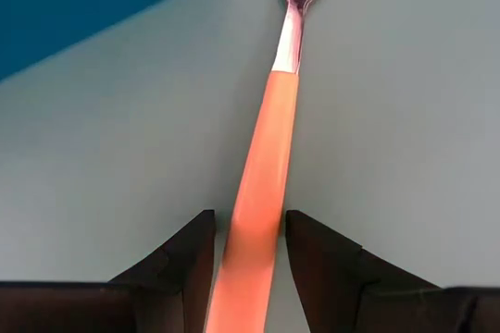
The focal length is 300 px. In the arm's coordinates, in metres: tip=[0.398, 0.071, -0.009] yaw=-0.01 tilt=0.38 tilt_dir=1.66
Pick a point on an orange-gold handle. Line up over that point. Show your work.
Orange-gold handle: at (241, 250)
Going straight down, the gripper lands at: (249, 221)
Error right in the picture ~ -0.003 m
Error up in the picture ~ -0.008 m
Picture right, in the arm's axes = (cos(yaw), sin(yaw)) = (cos(-0.01), sin(-0.01)) = (1.000, -0.010)
Picture up, in the arm's axes = (-sin(yaw), cos(yaw)) = (0.010, 1.000)
Move = error right * picture right + error up * picture up = -0.003 * (1.000, -0.010) + (-0.008) * (0.010, 1.000) = (-0.003, -0.008) m
Goal = tip + move = (0.398, 0.071) + (-0.003, -0.008) = (0.395, 0.063) m
Distance to move = sqrt((-0.003)**2 + (-0.008)**2) = 0.009 m
Lined up before the move (within 0.02 m)? 0.009 < 0.02, so yes
